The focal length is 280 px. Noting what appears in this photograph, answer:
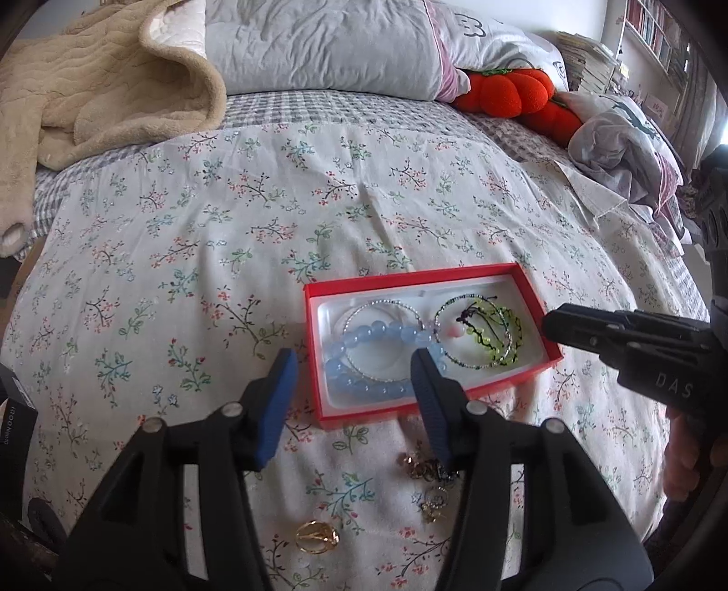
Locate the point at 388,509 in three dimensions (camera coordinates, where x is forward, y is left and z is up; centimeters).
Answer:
(14.7, -2.6, -15.6)

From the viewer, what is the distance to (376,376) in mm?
175

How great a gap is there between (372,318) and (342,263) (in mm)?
83

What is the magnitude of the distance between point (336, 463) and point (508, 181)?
0.470 m

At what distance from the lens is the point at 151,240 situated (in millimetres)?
267

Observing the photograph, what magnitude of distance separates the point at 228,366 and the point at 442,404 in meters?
0.170

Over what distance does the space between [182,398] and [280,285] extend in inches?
5.16

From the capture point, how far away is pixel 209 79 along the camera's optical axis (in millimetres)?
313

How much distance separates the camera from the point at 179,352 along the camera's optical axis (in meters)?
0.196

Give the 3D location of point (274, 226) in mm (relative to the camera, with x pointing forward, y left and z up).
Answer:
(305, 88, 68)

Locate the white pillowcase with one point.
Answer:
(478, 27)

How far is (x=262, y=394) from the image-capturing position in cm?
8.5

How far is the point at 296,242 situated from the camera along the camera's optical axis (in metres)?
0.284

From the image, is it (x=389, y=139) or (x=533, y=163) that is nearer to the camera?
(x=389, y=139)

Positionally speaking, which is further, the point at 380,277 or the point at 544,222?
the point at 544,222

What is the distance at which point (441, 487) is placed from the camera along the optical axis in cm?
15.8

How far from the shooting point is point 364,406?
0.146m
